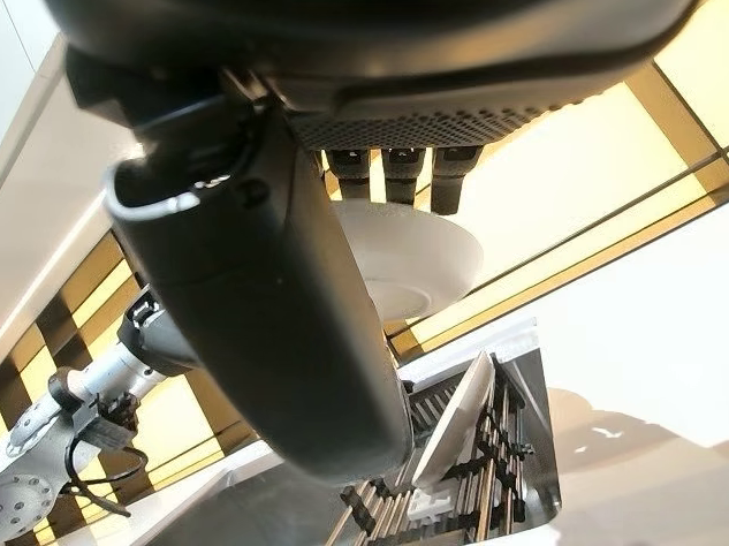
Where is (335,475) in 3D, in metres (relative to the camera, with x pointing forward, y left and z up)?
(0.081, 0.007, -0.048)

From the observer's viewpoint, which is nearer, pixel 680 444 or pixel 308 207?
pixel 308 207

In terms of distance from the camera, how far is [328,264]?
0.200 ft

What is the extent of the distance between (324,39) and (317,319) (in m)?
0.04

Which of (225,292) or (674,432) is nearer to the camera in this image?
(225,292)

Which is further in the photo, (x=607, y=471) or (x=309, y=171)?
(x=607, y=471)

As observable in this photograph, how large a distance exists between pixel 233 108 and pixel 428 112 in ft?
0.11

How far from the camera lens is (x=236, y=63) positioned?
0.05 meters

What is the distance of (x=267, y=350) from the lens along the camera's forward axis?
62 millimetres

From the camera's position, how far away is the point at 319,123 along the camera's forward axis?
7.0 centimetres

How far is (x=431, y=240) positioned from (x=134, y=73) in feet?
0.32

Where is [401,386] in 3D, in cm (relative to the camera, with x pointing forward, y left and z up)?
(10.5, -1.1, -3.4)

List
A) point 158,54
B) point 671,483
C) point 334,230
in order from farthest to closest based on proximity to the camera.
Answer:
point 671,483 > point 334,230 > point 158,54

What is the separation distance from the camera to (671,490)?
189mm

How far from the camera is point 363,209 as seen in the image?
0.387ft

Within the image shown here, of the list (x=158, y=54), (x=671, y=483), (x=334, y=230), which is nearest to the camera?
(x=158, y=54)

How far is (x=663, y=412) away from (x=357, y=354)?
0.955ft

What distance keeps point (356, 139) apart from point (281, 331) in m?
0.05

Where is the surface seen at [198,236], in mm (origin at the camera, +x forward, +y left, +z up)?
(51, 24, 5)

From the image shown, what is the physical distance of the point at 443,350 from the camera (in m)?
0.50

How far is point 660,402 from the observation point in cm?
25.6

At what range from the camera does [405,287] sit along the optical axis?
0.440 feet

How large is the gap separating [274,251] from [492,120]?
0.05 meters
